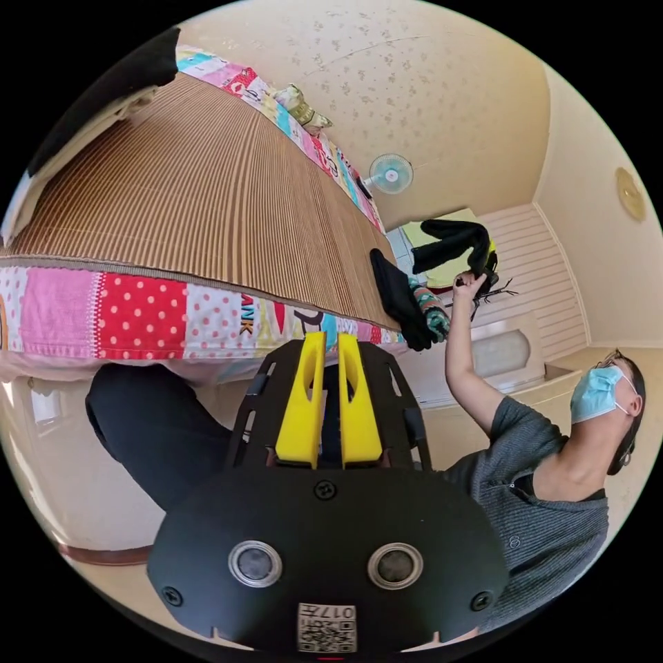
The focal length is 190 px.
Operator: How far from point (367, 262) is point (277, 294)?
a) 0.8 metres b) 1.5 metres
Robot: a
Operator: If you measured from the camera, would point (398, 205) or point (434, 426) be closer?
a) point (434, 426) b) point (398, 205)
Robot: a
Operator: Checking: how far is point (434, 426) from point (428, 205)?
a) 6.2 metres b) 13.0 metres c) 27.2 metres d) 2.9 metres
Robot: d
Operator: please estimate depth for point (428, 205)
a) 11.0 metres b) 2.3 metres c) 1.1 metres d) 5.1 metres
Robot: b
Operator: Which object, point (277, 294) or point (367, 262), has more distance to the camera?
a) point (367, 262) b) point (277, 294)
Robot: a
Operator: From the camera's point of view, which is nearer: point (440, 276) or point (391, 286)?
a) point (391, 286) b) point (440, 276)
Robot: a
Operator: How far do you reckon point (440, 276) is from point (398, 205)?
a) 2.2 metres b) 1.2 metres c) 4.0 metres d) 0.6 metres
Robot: b
